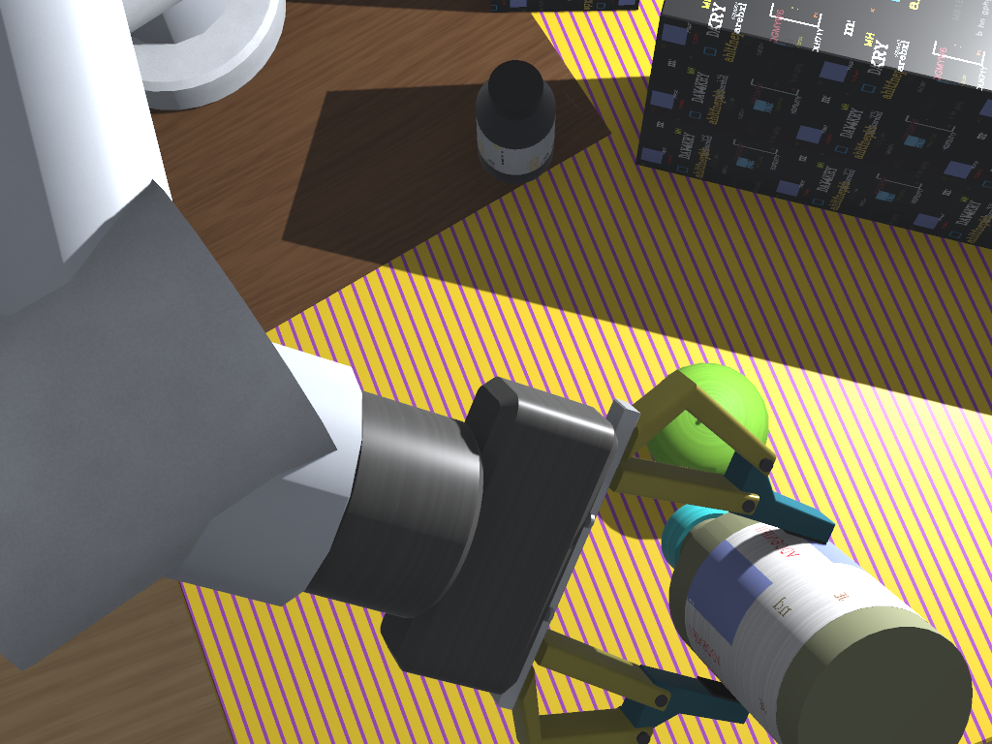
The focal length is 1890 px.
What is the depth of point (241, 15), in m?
1.093
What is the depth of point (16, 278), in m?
0.519
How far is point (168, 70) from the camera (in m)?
1.084
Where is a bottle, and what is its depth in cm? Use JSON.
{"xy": [810, 636], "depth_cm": 59.1}
